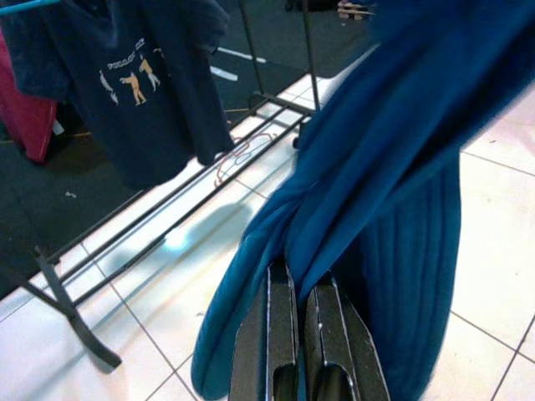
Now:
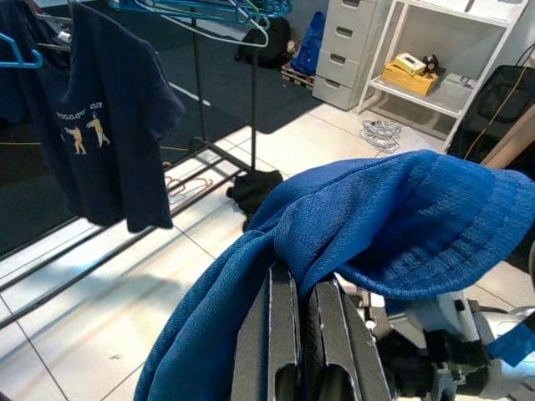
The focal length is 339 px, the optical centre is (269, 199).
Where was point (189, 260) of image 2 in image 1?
hidden
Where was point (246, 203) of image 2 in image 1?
hidden
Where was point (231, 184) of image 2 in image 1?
[296, 134]
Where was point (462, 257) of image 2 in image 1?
on the gripper
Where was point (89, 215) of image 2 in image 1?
[153, 175]
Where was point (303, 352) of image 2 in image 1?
on the gripper
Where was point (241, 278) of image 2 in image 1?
on the gripper
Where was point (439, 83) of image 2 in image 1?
out of view
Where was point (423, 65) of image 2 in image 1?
out of view
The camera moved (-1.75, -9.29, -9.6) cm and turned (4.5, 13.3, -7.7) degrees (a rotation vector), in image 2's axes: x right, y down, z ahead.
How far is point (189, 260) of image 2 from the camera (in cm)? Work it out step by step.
Same point in image 1: hidden, so can't triangulate
Estimated depth ~ 119.1 cm
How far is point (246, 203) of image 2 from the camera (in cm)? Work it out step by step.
Same point in image 1: hidden, so can't triangulate
Estimated depth ~ 133.5 cm
